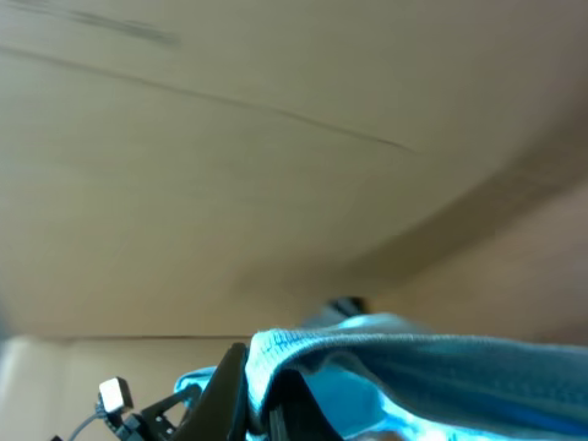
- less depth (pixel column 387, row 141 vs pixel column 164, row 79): Pixel column 164, row 79
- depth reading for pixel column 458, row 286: 68 cm
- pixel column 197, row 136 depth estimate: 41 cm
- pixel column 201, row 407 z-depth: 6 cm
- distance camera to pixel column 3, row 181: 43 cm
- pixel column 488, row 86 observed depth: 38 cm
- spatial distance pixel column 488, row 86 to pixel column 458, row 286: 38 cm
